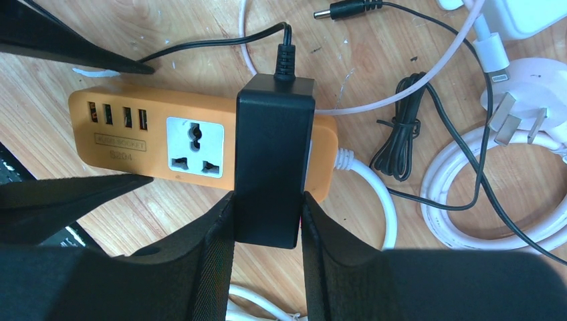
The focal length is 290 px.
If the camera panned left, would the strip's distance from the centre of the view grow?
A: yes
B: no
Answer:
B
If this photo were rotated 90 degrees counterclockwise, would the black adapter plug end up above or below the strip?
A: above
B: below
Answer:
A
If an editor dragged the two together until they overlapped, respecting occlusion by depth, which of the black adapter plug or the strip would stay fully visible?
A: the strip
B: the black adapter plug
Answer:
B
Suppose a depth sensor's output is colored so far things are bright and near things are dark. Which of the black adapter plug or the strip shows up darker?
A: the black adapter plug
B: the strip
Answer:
A
